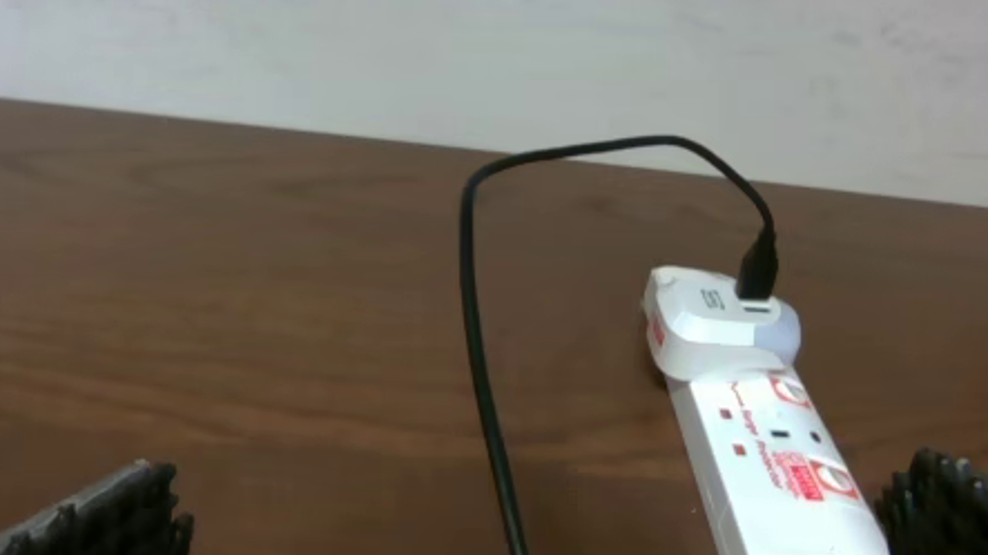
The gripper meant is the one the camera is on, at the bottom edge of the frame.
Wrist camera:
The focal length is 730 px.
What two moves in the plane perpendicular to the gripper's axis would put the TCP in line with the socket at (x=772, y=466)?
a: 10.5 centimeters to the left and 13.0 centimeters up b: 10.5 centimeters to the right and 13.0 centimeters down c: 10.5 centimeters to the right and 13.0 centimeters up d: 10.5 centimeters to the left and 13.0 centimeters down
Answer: b
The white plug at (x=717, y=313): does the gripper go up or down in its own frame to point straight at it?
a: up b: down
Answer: b
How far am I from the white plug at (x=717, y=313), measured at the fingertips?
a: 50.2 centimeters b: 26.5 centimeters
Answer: b
